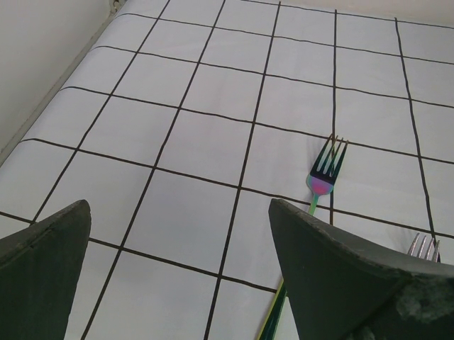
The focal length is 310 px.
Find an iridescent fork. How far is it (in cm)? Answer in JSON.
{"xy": [322, 176], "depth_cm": 27.8}
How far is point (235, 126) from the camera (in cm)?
32.0
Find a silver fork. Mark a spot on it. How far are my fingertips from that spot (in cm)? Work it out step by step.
Where the fingertips would meet: pixel (179, 207), depth ~ 14.9 cm
Silver fork: pixel (433, 244), depth ~ 24.6 cm
Forward = object depth - fingertip depth = 24.6 - 14.9 = 9.7 cm
Right of the fingertips ~ 20.5 cm
Down from the fingertips ~ 4.2 cm
Straight-line distance = sqrt(forward**2 + right**2 + down**2) = sqrt(9.7**2 + 20.5**2 + 4.2**2) = 23.1 cm
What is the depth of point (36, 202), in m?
0.27
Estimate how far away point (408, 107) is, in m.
0.33
